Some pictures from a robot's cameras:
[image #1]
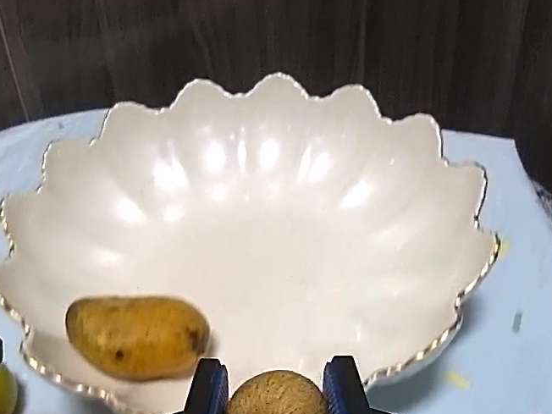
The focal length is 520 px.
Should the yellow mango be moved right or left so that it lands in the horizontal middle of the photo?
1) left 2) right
2) right
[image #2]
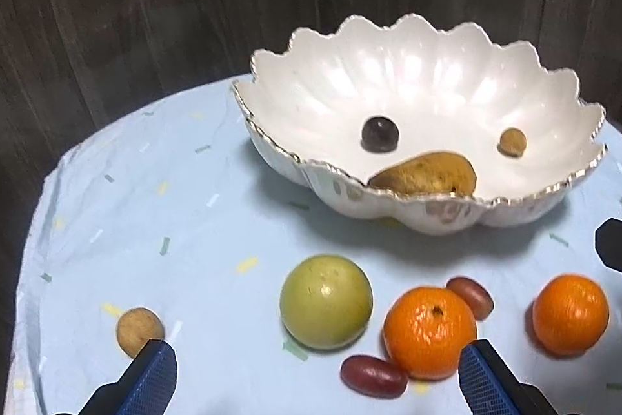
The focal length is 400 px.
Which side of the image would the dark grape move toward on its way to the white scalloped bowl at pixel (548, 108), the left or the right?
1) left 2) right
2) right
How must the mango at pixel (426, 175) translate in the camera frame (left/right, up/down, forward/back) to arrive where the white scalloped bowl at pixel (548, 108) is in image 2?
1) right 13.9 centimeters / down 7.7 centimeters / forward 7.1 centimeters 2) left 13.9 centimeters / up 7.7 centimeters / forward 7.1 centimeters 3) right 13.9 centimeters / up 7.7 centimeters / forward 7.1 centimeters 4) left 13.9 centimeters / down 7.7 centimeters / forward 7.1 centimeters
3) right 13.9 centimeters / up 7.7 centimeters / forward 7.1 centimeters
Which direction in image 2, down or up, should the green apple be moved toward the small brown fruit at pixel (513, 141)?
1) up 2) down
1) up
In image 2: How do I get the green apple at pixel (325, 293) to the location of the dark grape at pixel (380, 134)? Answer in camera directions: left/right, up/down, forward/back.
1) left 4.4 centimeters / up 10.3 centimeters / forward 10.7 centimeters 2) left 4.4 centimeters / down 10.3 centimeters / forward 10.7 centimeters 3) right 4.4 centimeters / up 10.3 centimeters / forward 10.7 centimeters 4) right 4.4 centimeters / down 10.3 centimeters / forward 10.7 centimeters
3) right 4.4 centimeters / up 10.3 centimeters / forward 10.7 centimeters
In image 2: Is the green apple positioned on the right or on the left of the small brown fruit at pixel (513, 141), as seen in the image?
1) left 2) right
1) left
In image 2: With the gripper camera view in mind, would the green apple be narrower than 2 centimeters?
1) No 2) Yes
1) No
